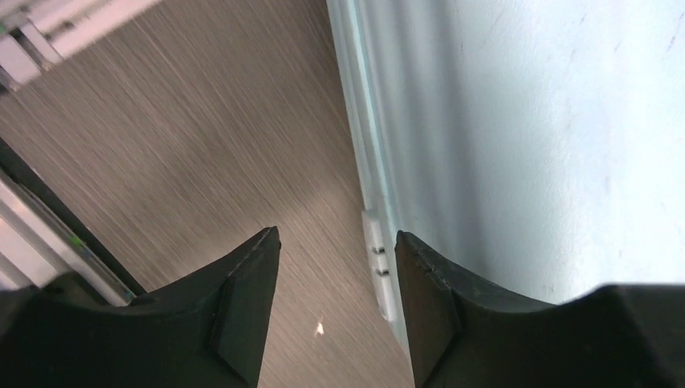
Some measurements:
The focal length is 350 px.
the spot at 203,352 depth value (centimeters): 7.1
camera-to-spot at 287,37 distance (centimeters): 30.2
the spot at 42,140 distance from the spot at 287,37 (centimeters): 21.4
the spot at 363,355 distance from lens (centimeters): 36.9
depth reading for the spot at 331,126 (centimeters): 32.3
